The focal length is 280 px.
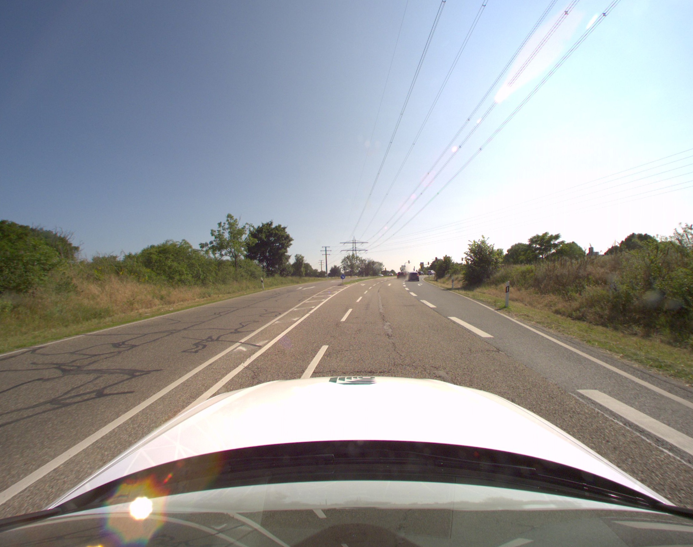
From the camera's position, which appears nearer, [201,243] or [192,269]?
[192,269]

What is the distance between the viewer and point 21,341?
671 centimetres

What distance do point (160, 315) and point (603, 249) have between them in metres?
20.1

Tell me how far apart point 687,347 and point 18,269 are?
1893 centimetres

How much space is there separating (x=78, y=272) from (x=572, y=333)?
1903 centimetres

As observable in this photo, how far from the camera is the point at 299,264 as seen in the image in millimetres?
51982

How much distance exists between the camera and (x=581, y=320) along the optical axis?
9.25 metres

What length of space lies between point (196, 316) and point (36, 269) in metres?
6.01

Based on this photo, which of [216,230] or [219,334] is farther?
[216,230]

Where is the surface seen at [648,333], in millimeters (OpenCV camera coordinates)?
(7431, 1467, 6899)

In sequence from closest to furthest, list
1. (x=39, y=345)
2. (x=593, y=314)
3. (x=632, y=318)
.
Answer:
1. (x=39, y=345)
2. (x=632, y=318)
3. (x=593, y=314)

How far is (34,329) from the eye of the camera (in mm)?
8478

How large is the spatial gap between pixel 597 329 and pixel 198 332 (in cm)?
1071

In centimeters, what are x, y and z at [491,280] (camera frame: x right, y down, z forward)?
(1209, 60, 2338)

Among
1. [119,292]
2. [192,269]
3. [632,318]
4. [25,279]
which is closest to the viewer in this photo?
[632,318]

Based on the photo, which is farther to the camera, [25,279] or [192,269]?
[192,269]

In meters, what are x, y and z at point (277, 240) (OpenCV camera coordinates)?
(-9.63, -4.61, 39.25)

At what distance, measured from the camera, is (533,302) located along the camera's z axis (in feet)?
43.7

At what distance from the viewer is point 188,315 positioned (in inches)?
417

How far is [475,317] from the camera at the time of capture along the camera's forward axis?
9183mm

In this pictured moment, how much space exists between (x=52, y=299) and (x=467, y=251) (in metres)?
27.4

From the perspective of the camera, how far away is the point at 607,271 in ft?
37.4

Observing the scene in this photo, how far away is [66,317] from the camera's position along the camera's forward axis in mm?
9316
